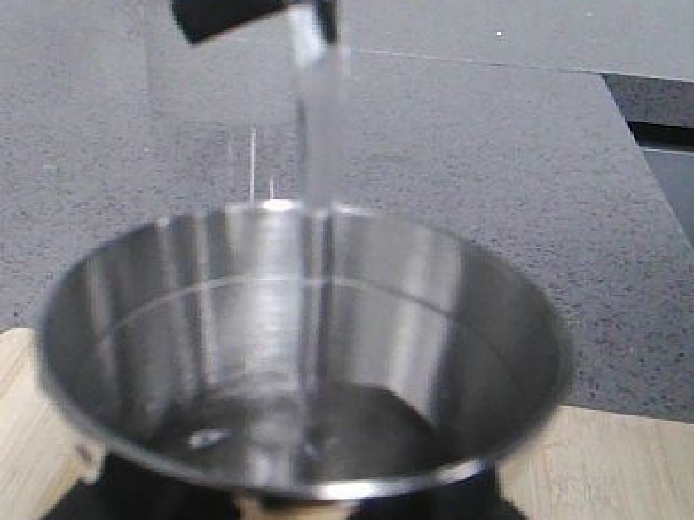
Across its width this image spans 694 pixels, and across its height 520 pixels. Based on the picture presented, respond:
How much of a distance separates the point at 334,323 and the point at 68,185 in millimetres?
401

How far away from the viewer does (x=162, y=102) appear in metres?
0.595

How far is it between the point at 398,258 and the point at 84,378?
0.118 feet

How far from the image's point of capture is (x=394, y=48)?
0.752 m

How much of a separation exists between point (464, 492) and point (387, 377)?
0.028m

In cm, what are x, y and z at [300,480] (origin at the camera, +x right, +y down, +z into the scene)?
(-0.6, 2.6, 10.5)

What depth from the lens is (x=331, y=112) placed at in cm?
10.3

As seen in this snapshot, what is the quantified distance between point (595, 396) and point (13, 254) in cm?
26.5

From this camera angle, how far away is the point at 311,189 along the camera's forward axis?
0.138 metres

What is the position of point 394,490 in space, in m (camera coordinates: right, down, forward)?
(0.003, 0.016, 0.062)

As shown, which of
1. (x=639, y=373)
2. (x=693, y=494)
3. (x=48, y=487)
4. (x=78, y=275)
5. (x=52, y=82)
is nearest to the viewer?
(x=78, y=275)

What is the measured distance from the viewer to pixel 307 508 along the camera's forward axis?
0.200ft

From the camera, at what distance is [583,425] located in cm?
31.0

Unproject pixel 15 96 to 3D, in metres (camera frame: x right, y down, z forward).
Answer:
(-0.225, -0.111, 0.578)

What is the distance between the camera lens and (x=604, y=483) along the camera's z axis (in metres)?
0.286

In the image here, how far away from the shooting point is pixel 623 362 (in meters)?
0.378

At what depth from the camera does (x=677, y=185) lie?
0.780 m

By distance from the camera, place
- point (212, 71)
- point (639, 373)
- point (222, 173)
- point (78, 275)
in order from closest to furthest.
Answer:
point (78, 275) < point (639, 373) < point (222, 173) < point (212, 71)

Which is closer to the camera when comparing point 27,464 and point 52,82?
point 27,464

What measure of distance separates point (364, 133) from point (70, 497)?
0.500m

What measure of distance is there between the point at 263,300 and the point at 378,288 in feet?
0.044

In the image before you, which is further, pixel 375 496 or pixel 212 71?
pixel 212 71

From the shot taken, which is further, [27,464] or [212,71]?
[212,71]
